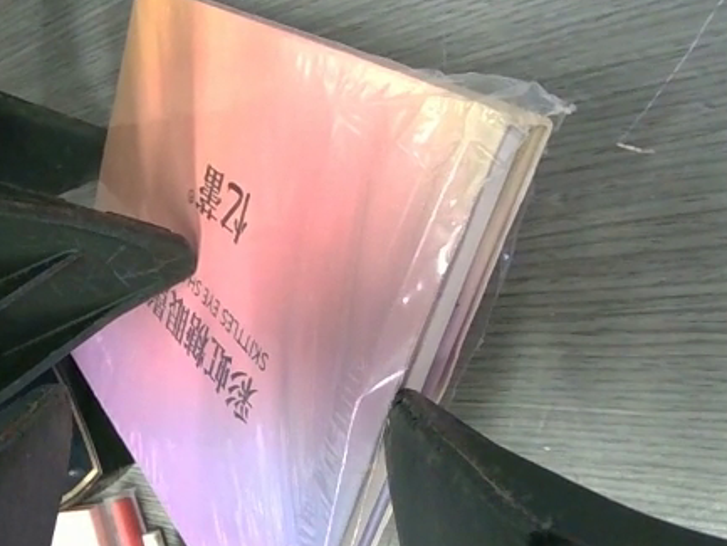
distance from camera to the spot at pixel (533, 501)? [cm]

Approximately 8.9 centimeters.

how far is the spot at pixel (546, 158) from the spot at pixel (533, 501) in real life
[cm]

About 12.1 centimeters apart.

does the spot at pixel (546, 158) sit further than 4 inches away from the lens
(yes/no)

Yes

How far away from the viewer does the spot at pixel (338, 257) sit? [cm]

The camera is 16.6 centimeters from the spot at pixel (338, 257).

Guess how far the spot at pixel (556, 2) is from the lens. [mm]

The depth is 189 millimeters.

